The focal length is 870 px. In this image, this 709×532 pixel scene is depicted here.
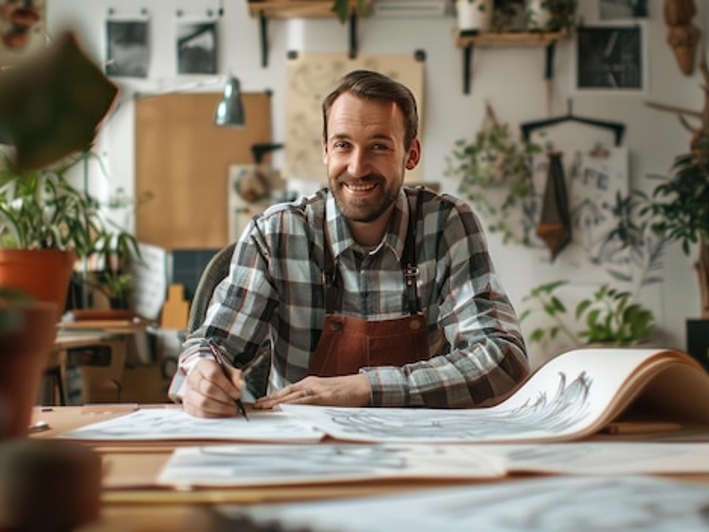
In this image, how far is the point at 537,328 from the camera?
13.1 feet

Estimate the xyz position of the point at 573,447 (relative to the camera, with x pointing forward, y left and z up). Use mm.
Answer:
(721, -182, -151)

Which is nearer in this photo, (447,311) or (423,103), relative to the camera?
(447,311)

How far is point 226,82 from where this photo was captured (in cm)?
361

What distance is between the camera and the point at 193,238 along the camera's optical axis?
13.1 feet

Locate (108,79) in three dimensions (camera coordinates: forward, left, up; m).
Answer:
(0.35, 0.10, 0.08)

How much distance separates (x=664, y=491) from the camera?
0.52 m

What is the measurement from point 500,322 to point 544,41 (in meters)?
2.83

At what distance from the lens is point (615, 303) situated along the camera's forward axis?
4.02 metres

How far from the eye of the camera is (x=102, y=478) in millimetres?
456

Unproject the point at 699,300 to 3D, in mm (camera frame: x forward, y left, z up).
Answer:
(4053, -1609, -163)

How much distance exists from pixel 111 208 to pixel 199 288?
250 cm

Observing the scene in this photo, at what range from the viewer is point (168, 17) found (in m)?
4.05

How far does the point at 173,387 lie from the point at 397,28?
3145 mm

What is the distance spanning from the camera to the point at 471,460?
650mm

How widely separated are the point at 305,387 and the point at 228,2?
331 centimetres

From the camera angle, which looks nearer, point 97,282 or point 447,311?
point 447,311

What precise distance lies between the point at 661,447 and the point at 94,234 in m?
3.49

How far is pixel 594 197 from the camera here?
405 cm

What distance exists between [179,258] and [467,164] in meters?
1.39

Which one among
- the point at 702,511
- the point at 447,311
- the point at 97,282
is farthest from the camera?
the point at 97,282

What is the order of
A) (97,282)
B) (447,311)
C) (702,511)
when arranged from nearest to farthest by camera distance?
1. (702,511)
2. (447,311)
3. (97,282)

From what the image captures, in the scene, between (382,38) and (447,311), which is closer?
(447,311)
